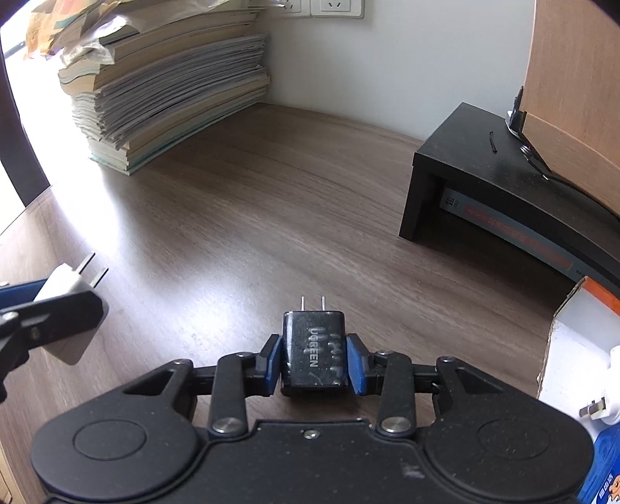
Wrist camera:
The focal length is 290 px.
Behind the white charger at pixel (66, 287), at a greater camera distance, sits the surface at (533, 208), by 1.7 inches.
The distance between the lens and the black UGREEN charger at pixel (312, 351) is 5.1 inches.
The camera is separated from the surface at (462, 325) by 6.7 inches.
In this image, the depth of the black monitor riser at pixel (503, 186) is roughly 5.8 inches.
As for the surface at (414, 331) and the surface at (300, 361), the farther away is the surface at (414, 331).
From the camera, the surface at (348, 133) is more distant than the surface at (295, 363) by 9.0 inches.
